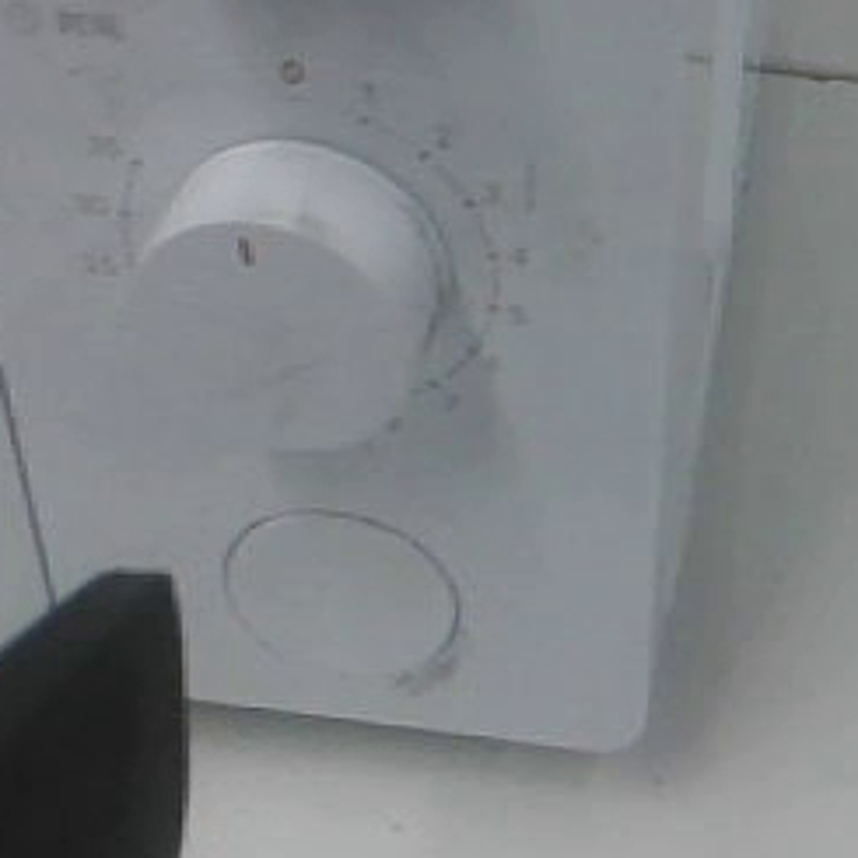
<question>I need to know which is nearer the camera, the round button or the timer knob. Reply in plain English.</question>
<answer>Of the round button and the timer knob, nearest the camera position is the timer knob.</answer>
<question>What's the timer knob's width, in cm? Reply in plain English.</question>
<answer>Measured across, the timer knob comes to 3.7 cm.</answer>
